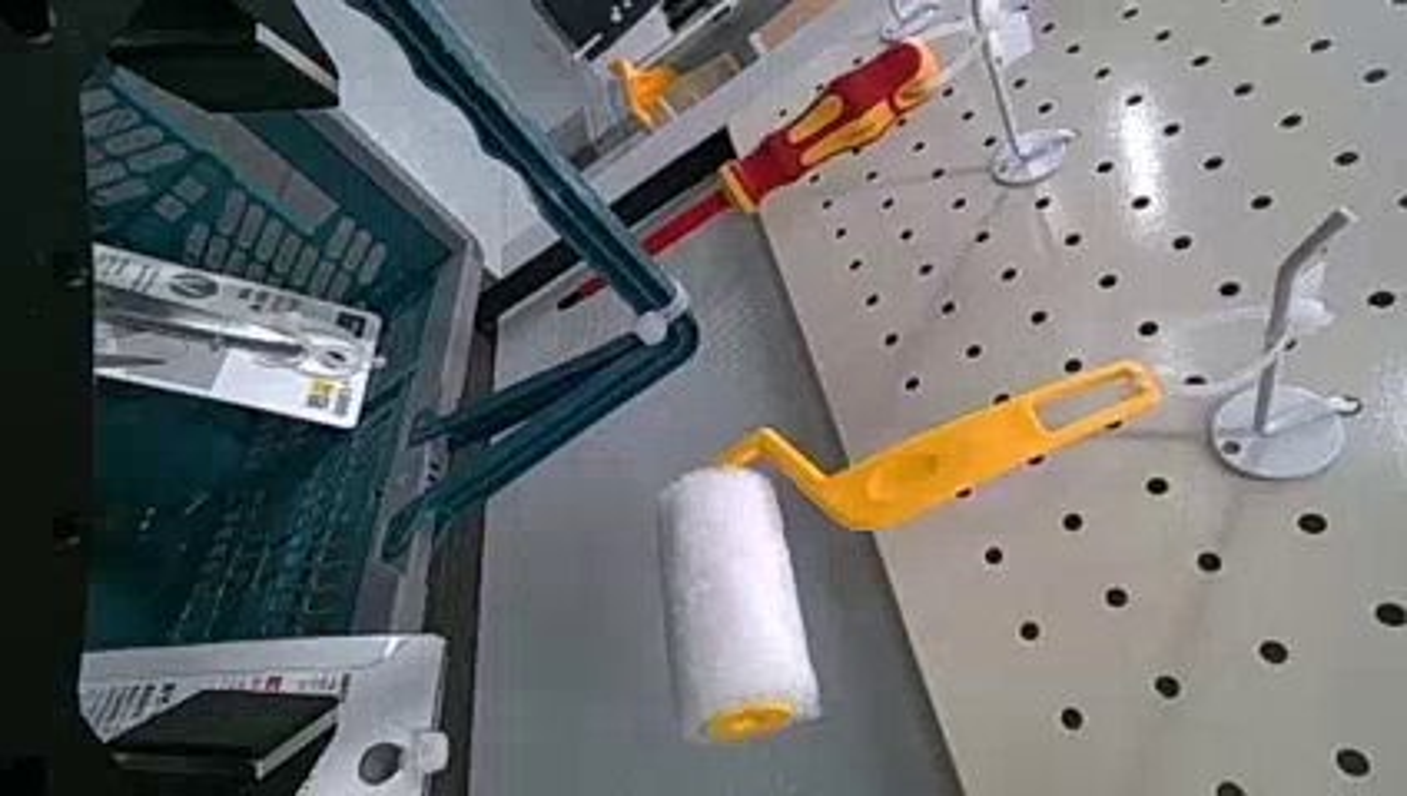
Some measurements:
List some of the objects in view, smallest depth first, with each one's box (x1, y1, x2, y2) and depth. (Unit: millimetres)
white product package: [80, 633, 448, 796]; 191 mm
yellow white paint roller: [660, 362, 1161, 743]; 197 mm
white metal pegboard hook: [1211, 209, 1361, 481]; 225 mm
white product package: [93, 245, 382, 428]; 286 mm
red yellow screwdriver: [557, 40, 939, 308]; 297 mm
white metal pegboard hook: [972, 0, 1075, 186]; 341 mm

